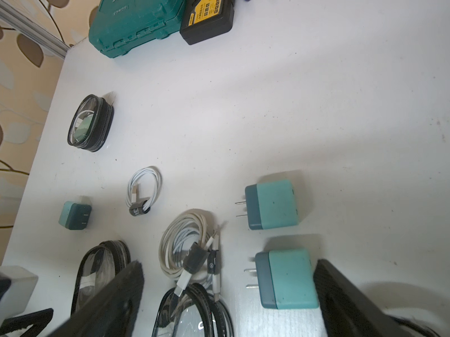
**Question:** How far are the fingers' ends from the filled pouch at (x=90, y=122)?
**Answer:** 400 mm.

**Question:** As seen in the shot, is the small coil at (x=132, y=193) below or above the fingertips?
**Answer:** Above.

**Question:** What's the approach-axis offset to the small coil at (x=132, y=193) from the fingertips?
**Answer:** 189 mm.

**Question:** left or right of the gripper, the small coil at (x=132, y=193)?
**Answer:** Left.

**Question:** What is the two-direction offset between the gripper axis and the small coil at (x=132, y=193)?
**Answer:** 151 mm left / 85 mm down.

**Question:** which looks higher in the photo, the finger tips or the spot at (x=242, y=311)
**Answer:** The finger tips.

